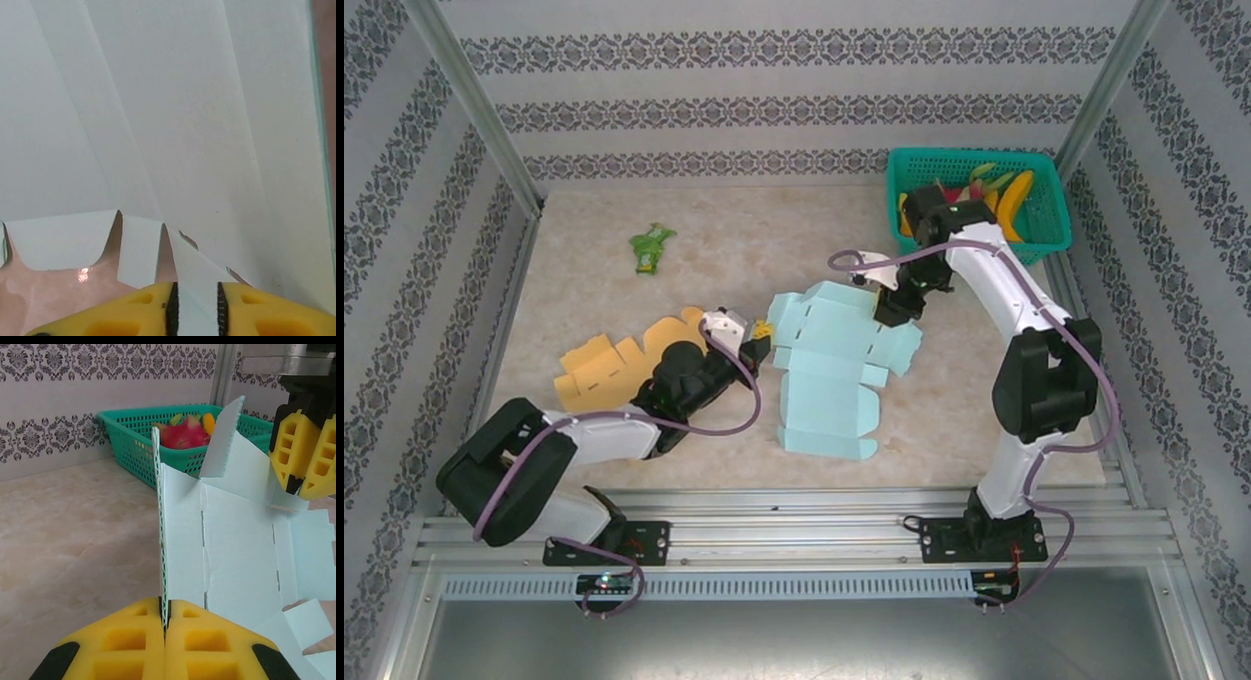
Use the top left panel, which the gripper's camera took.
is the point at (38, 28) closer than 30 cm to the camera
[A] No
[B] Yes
B
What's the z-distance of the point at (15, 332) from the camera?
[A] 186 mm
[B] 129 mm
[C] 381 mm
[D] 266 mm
D
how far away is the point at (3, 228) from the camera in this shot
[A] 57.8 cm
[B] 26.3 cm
B
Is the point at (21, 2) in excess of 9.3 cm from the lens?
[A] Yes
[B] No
A
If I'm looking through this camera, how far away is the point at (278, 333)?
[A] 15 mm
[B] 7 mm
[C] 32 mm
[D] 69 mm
D
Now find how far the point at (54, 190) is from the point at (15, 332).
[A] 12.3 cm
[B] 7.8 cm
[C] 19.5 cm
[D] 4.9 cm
A
